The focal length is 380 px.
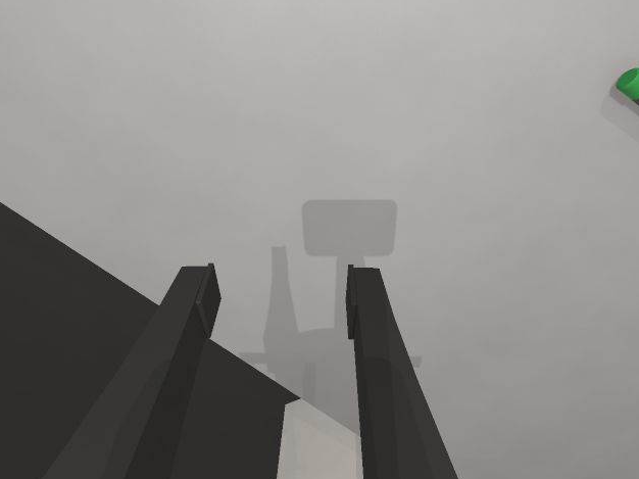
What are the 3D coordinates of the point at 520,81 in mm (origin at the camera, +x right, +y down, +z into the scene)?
(93, -73, 178)

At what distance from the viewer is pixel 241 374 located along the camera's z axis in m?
1.93

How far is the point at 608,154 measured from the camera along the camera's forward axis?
0.20 metres

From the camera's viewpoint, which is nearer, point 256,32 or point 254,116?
point 256,32

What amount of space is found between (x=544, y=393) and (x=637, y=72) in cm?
28.1

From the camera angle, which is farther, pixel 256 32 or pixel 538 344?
pixel 538 344

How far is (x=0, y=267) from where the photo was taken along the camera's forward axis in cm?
151.7

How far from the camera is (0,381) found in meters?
2.08

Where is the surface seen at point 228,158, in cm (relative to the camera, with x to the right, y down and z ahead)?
(-5.0, -4.4, 20.9)

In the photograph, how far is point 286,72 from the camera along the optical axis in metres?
0.18

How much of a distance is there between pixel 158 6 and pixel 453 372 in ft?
1.07

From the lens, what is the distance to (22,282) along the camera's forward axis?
156.8 centimetres

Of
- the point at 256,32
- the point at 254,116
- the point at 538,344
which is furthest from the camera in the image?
the point at 538,344

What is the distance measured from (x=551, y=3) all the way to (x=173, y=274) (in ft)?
0.84

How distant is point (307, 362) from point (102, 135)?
22.9 cm

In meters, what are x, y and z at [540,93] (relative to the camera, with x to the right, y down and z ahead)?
(0.104, -0.069, 0.181)

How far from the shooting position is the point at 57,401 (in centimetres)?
220.0

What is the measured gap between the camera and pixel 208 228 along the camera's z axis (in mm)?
240

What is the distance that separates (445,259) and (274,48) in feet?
0.53

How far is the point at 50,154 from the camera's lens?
21.2cm

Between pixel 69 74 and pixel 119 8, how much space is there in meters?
0.04

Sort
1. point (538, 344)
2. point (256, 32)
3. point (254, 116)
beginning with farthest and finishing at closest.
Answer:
point (538, 344) → point (254, 116) → point (256, 32)

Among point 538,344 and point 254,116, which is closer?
point 254,116
